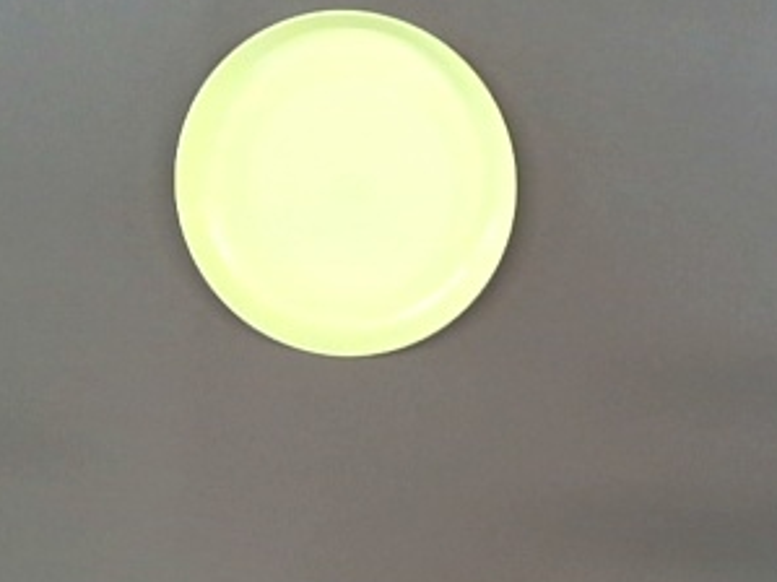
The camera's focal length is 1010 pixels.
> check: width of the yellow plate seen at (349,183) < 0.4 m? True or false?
true
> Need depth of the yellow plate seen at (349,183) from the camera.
about 56.1 cm
